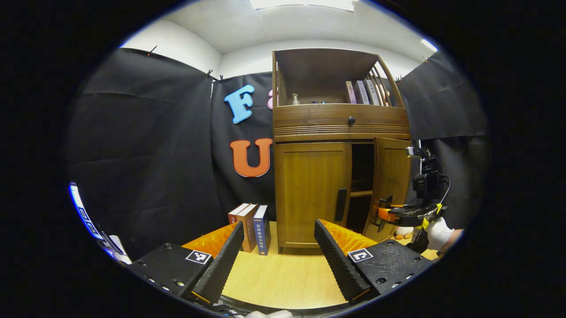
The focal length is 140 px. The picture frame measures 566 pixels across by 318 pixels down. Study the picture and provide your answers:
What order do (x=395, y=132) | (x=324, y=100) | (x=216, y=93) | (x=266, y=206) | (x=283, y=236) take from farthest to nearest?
(x=216, y=93)
(x=324, y=100)
(x=266, y=206)
(x=283, y=236)
(x=395, y=132)

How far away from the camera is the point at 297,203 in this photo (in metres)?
0.492

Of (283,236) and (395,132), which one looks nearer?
(395,132)

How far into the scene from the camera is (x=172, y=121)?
2.121ft

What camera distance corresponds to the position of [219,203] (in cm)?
102.2

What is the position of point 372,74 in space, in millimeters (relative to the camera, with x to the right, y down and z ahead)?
(526, -561, 535)

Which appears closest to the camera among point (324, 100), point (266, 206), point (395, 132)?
point (395, 132)

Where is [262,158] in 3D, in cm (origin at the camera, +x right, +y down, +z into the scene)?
(-13.1, -2.0, 97.8)

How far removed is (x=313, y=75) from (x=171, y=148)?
990 mm

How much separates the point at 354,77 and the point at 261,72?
76.1 cm

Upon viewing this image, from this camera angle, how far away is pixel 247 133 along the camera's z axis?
0.985 meters

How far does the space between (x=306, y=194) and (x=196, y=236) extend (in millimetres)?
867

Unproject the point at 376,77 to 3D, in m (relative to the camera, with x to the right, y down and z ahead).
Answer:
(0.534, -0.531, 0.521)

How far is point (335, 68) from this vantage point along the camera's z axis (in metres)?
0.597

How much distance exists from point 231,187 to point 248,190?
133 millimetres

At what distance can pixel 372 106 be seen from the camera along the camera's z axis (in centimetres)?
41.3

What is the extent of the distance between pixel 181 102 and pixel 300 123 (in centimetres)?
81.3

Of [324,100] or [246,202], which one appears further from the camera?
[246,202]

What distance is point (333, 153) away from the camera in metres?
0.455

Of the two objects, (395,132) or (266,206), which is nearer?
(395,132)

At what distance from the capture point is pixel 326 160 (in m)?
0.461

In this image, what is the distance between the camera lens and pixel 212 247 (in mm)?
85

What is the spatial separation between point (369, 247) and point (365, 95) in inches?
31.35
